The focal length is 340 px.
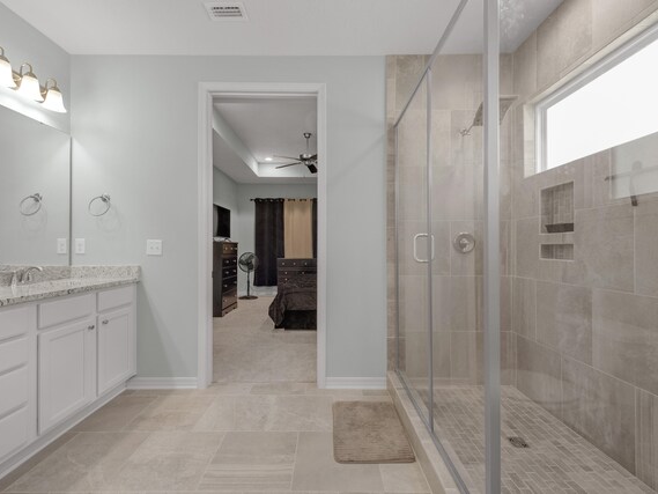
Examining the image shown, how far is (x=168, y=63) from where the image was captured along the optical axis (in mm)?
2617

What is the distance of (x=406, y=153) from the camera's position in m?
2.30

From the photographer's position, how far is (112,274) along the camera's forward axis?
2.57m

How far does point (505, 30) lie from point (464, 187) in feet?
1.82

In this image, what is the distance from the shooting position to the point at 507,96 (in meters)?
1.11

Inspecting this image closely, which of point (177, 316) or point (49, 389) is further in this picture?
point (177, 316)

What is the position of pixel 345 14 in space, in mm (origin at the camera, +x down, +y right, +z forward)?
(-1503, 104, 2191)

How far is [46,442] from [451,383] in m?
2.18

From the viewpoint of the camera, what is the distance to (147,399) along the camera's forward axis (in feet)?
7.92

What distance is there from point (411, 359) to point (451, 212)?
1.12 metres

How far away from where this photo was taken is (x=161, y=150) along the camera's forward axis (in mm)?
2615

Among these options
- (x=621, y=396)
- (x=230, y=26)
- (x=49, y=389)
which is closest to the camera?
(x=621, y=396)

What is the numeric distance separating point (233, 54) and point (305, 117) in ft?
6.59

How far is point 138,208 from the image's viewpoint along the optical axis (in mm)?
2613

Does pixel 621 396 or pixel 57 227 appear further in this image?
pixel 57 227

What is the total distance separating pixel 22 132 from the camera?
2.22 metres

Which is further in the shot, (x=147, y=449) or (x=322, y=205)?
(x=322, y=205)

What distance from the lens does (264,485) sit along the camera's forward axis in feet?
5.12

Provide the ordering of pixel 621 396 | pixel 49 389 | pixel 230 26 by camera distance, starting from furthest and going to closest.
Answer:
pixel 230 26 → pixel 49 389 → pixel 621 396

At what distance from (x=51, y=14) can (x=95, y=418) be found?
2621mm

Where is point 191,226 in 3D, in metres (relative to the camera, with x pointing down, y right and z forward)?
(-0.16, -1.07, 2.62)

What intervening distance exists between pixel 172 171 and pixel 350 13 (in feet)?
5.55

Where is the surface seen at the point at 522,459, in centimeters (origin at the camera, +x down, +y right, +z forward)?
(71, 64, 114)
